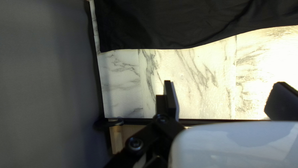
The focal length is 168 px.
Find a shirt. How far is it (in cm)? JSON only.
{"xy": [186, 22], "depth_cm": 51.6}
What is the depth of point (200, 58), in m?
0.53
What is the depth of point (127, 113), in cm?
62.7
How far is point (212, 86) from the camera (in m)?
0.54
